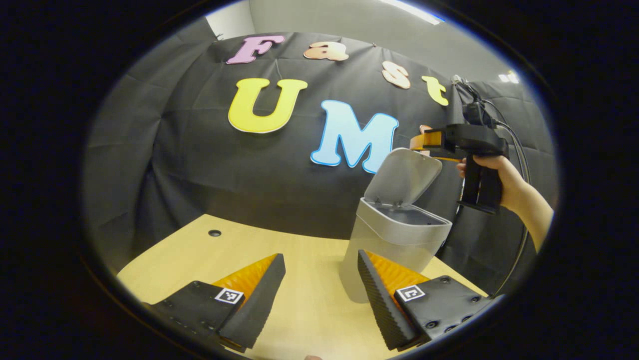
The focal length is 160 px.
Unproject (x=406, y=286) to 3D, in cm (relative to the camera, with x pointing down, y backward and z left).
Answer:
(7.6, -7.1, -5.7)

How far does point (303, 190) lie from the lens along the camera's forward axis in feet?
2.317

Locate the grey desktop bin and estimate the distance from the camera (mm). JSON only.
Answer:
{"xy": [394, 240], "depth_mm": 270}

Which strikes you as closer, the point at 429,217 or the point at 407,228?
the point at 407,228

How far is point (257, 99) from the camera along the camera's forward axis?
61.0cm

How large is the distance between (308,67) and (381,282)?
924 millimetres

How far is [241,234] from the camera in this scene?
0.606m

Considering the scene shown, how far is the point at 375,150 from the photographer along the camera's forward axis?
28.06 inches

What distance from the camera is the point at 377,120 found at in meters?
0.694

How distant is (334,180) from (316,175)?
8.4 centimetres

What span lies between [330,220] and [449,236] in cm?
86.9

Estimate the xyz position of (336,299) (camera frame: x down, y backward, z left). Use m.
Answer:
(0.371, -0.338, -0.051)

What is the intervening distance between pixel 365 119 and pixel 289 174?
1.549 ft

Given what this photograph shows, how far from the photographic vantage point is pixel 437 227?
272 millimetres

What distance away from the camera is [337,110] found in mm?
661

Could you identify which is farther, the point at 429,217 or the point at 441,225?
the point at 429,217

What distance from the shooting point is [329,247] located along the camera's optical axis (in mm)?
656

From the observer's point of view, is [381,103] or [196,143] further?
[381,103]

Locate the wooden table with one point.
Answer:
[300,309]
